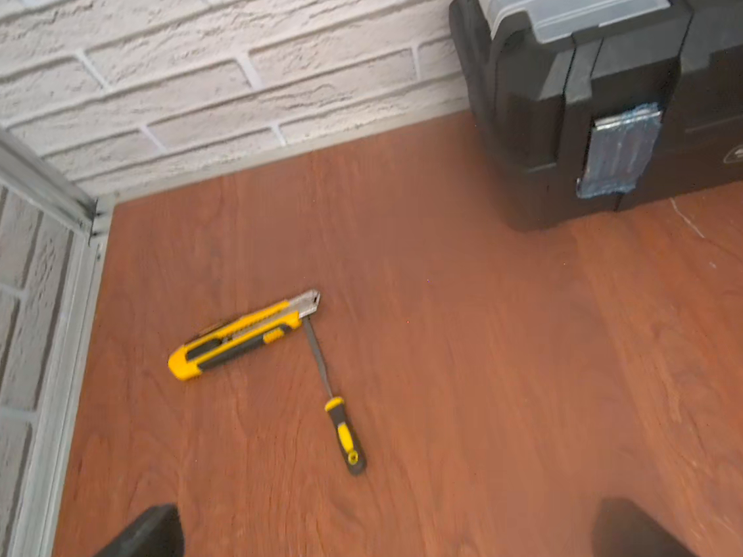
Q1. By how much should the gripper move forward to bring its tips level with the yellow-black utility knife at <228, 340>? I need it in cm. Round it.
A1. 29cm ahead.

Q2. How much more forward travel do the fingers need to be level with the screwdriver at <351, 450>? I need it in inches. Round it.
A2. Roughly 8in ahead of the tips.

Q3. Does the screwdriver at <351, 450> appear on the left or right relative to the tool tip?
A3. My answer: left.

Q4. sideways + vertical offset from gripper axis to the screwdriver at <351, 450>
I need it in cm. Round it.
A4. It's 4cm left and 22cm down in the gripper's frame.

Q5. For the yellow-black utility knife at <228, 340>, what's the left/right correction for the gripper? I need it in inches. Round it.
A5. 6in left or so.

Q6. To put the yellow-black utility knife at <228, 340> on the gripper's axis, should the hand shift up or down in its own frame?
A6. The gripper should go down.

